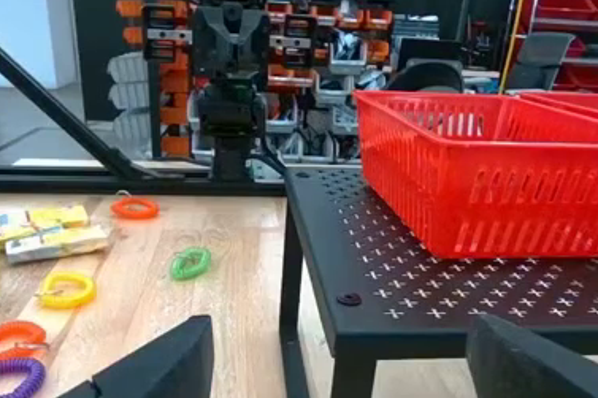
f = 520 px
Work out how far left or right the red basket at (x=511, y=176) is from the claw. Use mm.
79 to the right

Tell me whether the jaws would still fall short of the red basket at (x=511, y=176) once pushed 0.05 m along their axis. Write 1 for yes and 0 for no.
1

